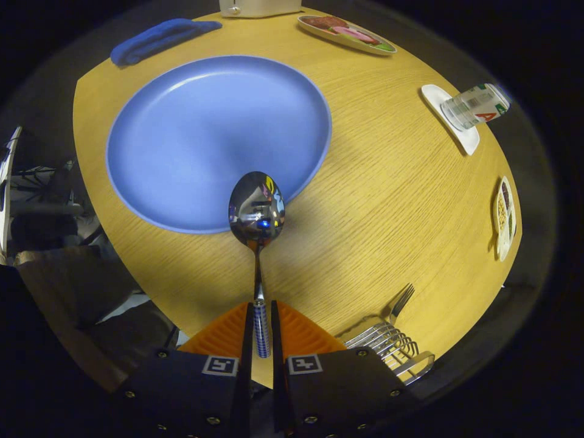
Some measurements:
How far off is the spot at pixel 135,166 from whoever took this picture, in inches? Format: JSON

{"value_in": 5}

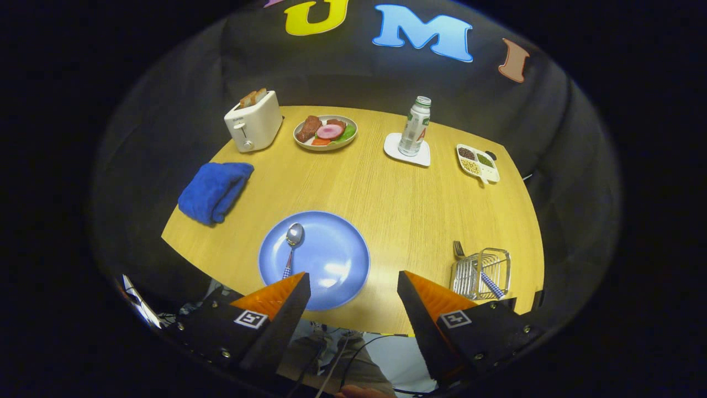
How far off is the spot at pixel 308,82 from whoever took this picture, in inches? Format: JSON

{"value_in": 22}

